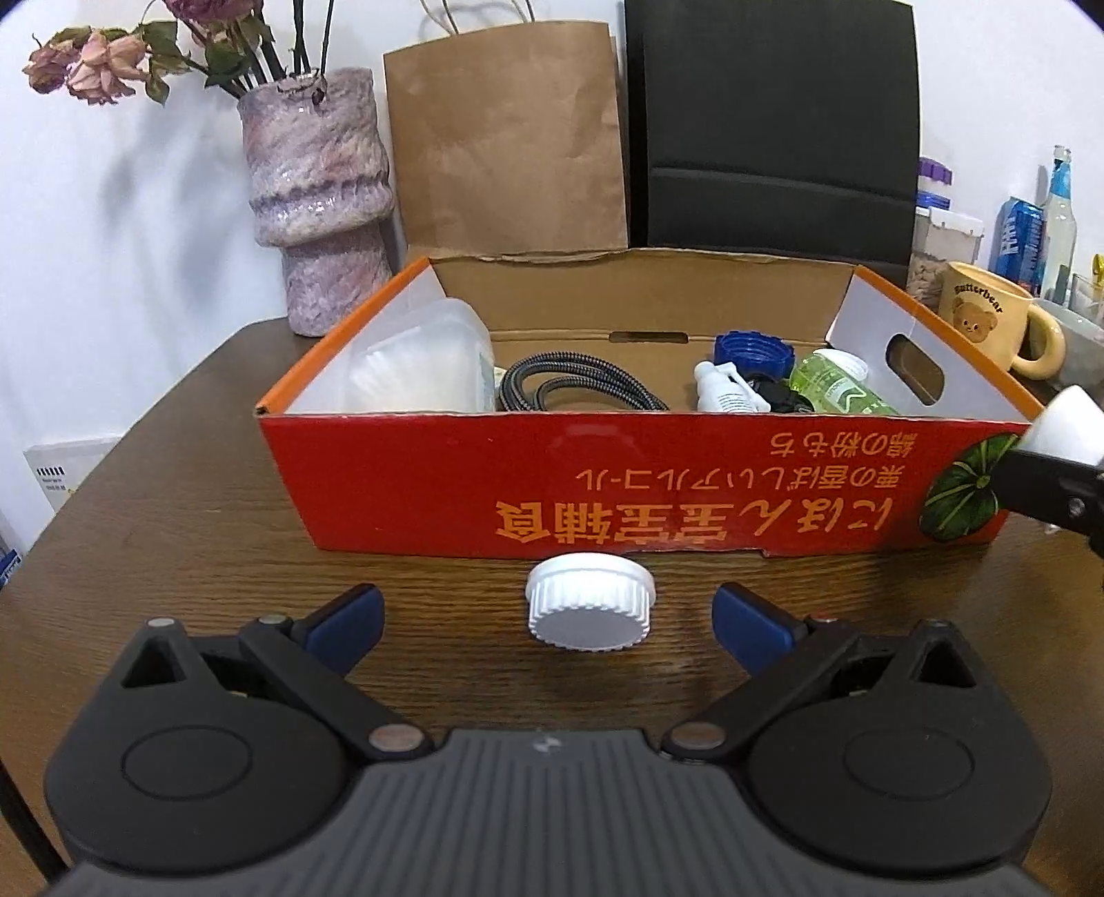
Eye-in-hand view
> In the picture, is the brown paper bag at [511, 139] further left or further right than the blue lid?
left
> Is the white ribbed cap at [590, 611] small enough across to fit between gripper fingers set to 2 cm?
no
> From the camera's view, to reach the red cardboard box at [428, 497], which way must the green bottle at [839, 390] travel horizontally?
left
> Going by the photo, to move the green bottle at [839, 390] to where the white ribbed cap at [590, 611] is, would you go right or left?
left
